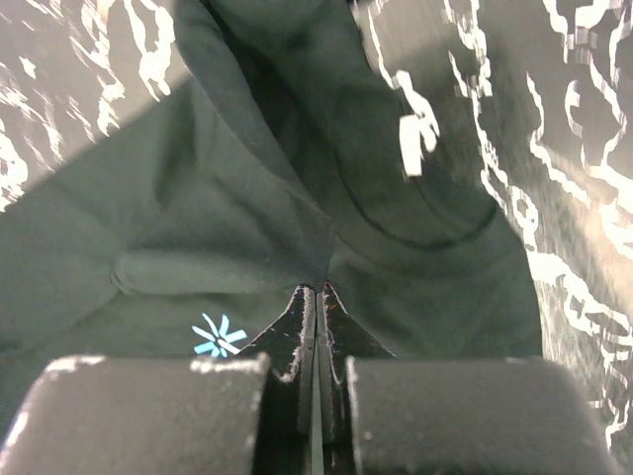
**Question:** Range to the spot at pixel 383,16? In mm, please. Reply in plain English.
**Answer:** From the viewpoint of this photo, the spot at pixel 383,16 is 255 mm away.

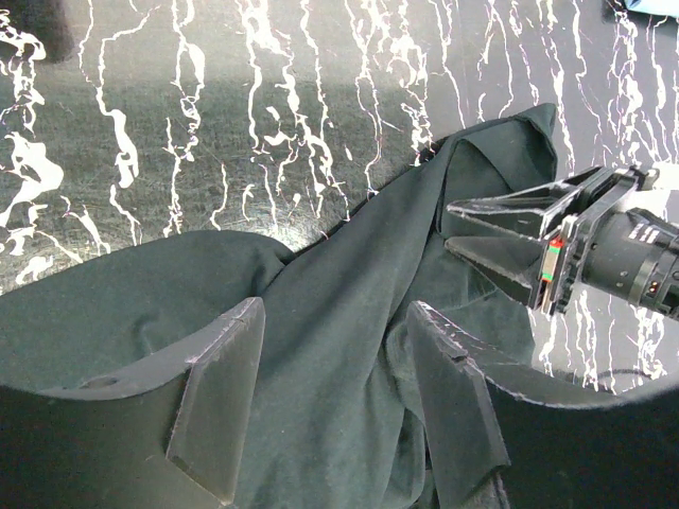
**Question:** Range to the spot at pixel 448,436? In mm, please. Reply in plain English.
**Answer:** From the viewpoint of this photo, the spot at pixel 448,436 is 101 mm away.

